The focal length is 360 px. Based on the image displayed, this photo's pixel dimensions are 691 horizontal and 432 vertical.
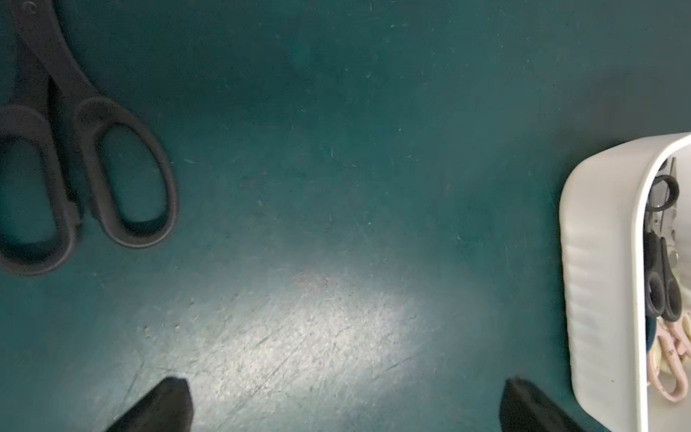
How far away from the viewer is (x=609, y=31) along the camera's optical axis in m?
0.287

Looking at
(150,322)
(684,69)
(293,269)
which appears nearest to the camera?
(150,322)

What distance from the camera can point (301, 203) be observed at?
0.200 metres

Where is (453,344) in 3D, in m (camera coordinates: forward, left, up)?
(0.262, -0.079, -0.087)

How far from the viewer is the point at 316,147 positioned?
0.652ft

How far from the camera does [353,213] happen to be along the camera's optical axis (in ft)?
0.703

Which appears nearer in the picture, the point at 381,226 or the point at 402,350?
the point at 381,226

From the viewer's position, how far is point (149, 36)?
16.0cm

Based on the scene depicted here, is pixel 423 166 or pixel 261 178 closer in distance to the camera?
pixel 261 178

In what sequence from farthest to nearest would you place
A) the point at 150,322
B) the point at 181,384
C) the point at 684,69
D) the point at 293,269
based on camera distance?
the point at 684,69
the point at 293,269
the point at 150,322
the point at 181,384

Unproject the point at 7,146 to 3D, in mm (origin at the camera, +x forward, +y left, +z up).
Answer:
(146, 139, 27)

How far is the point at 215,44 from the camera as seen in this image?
6.74 inches

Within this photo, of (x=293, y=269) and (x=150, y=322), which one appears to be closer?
(x=150, y=322)

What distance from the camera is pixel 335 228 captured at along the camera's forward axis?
0.692 ft

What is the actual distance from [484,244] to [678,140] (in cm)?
14.4

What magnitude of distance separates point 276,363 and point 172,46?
16.5cm

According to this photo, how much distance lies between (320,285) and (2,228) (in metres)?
0.147

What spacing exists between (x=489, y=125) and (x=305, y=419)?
21.7 centimetres

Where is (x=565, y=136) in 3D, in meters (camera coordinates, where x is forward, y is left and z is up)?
(0.282, -0.177, 0.060)

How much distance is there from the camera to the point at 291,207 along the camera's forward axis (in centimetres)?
19.8

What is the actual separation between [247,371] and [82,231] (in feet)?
0.347

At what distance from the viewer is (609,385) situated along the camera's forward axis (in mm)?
281

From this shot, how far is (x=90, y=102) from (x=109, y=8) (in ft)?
0.134
